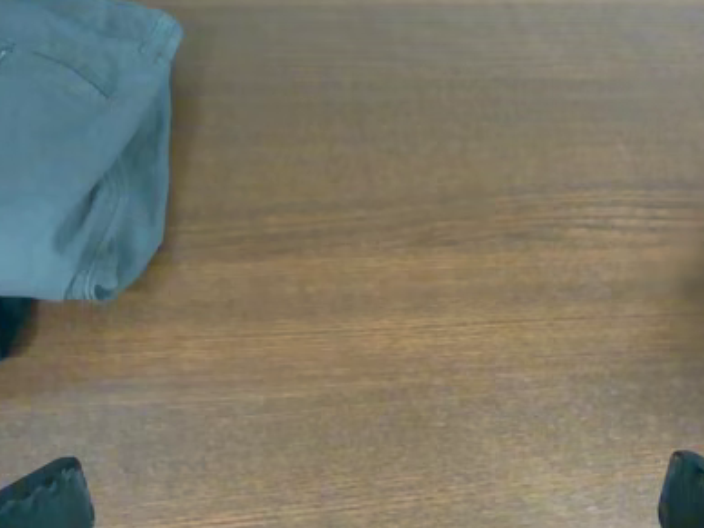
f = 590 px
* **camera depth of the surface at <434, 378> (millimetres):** 357
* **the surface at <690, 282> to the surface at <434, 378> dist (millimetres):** 199
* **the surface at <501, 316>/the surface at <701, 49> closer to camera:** surface at <501, 316>
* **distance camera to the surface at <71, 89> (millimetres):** 395
